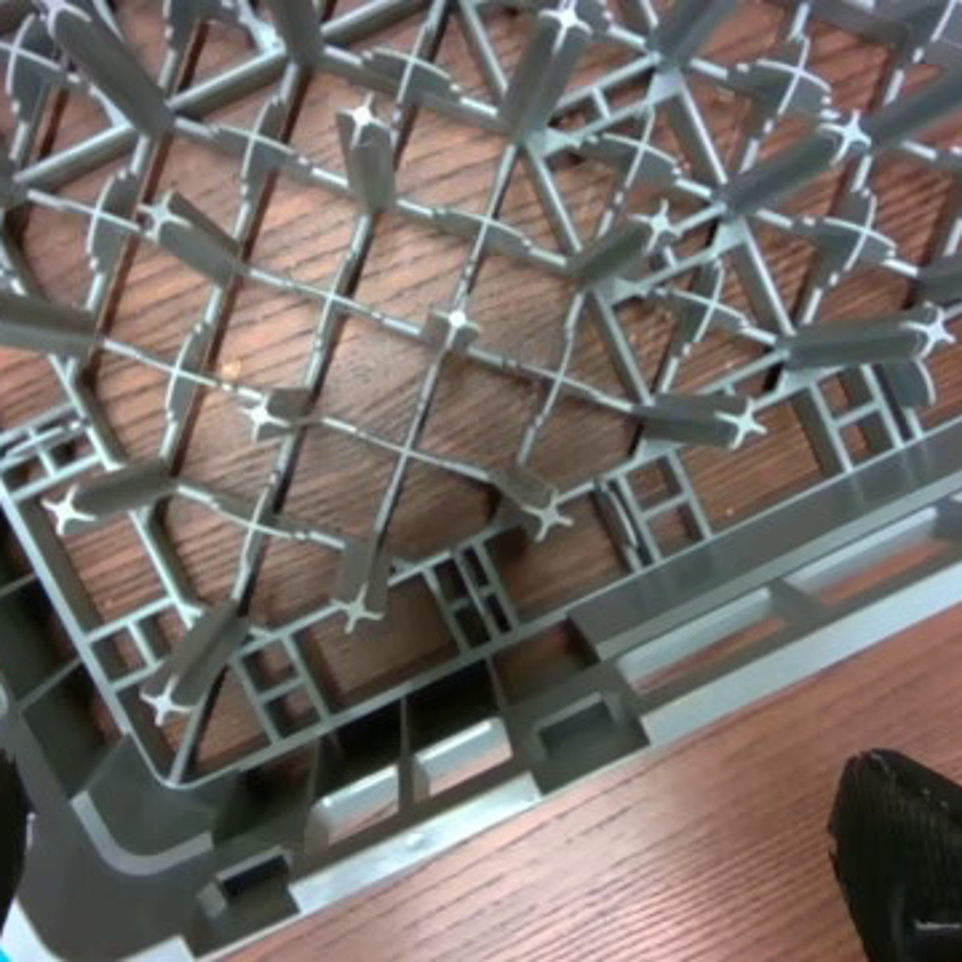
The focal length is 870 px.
how far do my fingers have to go to hit the grey rack @ (188, 853), each way
In inches, please.
3 inches left, then 5 inches down, then 4 inches forward.

